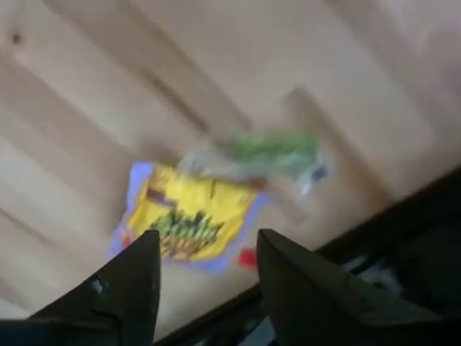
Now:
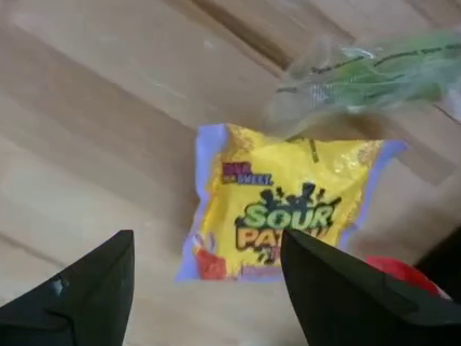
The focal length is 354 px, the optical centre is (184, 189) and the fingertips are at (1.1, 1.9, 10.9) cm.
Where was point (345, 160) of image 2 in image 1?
[230, 201]
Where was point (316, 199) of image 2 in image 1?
[205, 222]
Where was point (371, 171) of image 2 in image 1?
[247, 211]
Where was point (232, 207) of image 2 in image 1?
[149, 215]
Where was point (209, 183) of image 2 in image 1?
[136, 197]
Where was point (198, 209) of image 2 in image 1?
[126, 212]
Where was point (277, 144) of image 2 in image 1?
[186, 183]
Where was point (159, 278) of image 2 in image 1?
[93, 249]
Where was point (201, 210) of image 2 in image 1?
[129, 213]
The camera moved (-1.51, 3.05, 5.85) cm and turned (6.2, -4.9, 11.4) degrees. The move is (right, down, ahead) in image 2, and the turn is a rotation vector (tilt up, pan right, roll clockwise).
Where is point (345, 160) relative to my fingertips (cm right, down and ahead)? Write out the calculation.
Match in image 1: (230, 201)
Lens distortion: small
Without the rotation = (230, 201) rotated by (-6.2, 4.9, -11.4) degrees = (267, 227)
Disparity in x = 267 - 345 = -78 px
Pixels from centre = 267 - 184 = 83 px
Depth = (focal length · move right - pixels from centre · move ahead) / disparity = (354 · (-1.51) - 83 · 5.85) / (-78) = (-534.54 - 485.55) / (-78) = -1020.09 / (-78) = 13.1 cm
Right of the camera = (x - centre x) · depth / focal length = (345 - 184) · 13.1 / 354 = 6.0 cm
Down from the camera = (y - centre y) · depth / focal length = (160 - 189) · 13.1 / 354 = -1.1 cm
Offset = (right, down, depth) - fingertips = (6.0, -1.1, 13.1) - (1.1, 1.9, 10.9) = (4.9, -3.0, 2.2) cm
Is that point where the fingertips would close? no
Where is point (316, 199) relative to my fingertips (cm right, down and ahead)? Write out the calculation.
Match in image 1: (205, 222)
Lens distortion: small
Without the rotation = (205, 222) rotated by (-6.2, 4.9, -11.4) degrees = (246, 253)
Disparity in x = 246 - 316 = -70 px
Pixels from centre = 246 - 184 = 62 px
Depth = (focal length · move right - pixels from centre · move ahead) / disparity = (354 · (-1.51) - 62 · 5.85) / (-70) = (-534.54 - 362.7) / (-70) = -897.24 / (-70) = 12.8 cm
Right of the camera = (x - centre x) · depth / focal length = (316 - 184) · 12.8 / 354 = 4.8 cm
Down from the camera = (y - centre y) · depth / focal length = (199 - 189) · 12.8 / 354 = 0.4 cm
Offset = (right, down, depth) - fingertips = (4.8, 0.4, 12.8) - (1.1, 1.9, 10.9) = (3.7, -1.5, 1.9) cm
Is that point where the fingertips would close? no
